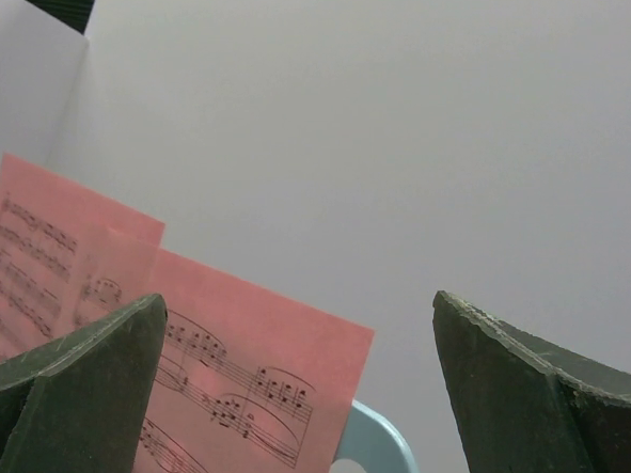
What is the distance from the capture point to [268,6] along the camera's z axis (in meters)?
0.614

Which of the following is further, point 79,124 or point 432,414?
point 79,124

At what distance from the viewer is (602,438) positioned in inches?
2.59

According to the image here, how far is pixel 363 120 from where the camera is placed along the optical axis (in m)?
0.524

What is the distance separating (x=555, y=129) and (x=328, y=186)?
236mm

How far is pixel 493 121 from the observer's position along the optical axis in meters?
0.446

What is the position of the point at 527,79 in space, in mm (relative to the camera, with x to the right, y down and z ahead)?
(195, -144, 432)

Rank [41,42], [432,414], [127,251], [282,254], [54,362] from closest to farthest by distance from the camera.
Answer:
1. [54,362]
2. [127,251]
3. [432,414]
4. [282,254]
5. [41,42]

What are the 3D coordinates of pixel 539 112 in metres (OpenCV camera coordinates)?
(0.201, -0.111, 0.423)

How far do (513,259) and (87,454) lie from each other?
1.330ft

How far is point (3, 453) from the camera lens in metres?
0.067

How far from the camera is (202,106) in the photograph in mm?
658

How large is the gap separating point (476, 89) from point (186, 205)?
404 mm

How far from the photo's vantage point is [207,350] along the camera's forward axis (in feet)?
0.748

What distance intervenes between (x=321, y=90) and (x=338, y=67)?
0.105ft

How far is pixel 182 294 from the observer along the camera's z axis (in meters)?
0.242

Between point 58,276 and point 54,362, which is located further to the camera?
point 58,276

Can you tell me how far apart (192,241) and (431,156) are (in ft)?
1.117

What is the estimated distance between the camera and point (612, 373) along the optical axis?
0.086 meters

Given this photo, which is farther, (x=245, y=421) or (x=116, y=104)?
(x=116, y=104)

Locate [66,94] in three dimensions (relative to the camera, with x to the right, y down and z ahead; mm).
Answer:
(-441, -251, 807)

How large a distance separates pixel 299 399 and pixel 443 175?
33.2 cm

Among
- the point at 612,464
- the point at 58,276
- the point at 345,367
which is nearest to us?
the point at 612,464
